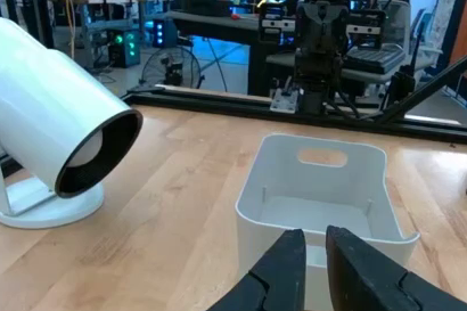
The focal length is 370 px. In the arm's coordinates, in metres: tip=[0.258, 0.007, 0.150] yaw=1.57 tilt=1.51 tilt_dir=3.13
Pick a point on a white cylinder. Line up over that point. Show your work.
White cylinder: pixel (49, 106)
Spot straight below the gripper: below the picture
Gap right in the picture ≈ -0.205 m
Gap up in the picture ≈ 0.219 m
Picture right, in the arm's axes = (cos(yaw), sin(yaw)) = (cos(1.57), sin(1.57)) = (0.001, 1.000)
Picture up, in the arm's axes = (-sin(yaw), cos(yaw)) = (-1.000, 0.001)
Move = gap right · picture right + gap up · picture up = -0.205 · (0.001, 1.000) + 0.219 · (-1.000, 0.001) = (-0.219, -0.205) m
Target = tip + move = (0.258, 0.007) + (-0.219, -0.205) = (0.039, -0.198) m
Distance to move = √((-0.219)² + (-0.205)²) = 0.300 m
Lined up before the move (within 0.02 m)? 0.300 ≥ 0.02, so no
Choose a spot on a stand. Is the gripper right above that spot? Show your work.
Stand: pixel (29, 207)
Spot straight below the gripper: below the picture
Gap right in the picture ≈ -0.249 m
Gap up in the picture ≈ 0.234 m
Picture right, in the arm's axes = (cos(yaw), sin(yaw)) = (cos(1.57), sin(1.57)) = (0.001, 1.000)
Picture up, in the arm's axes = (-sin(yaw), cos(yaw)) = (-1.000, 0.001)
Move = gap right · picture right + gap up · picture up = -0.249 · (0.001, 1.000) + 0.234 · (-1.000, 0.001) = (-0.234, -0.249) m
Target = tip + move = (0.258, 0.007) + (-0.234, -0.249) = (0.024, -0.242) m
Distance to move = √((-0.234)² + (-0.249)²) = 0.342 m
Lined up (within 0.02 m)? 0.342 ≥ 0.02, so no
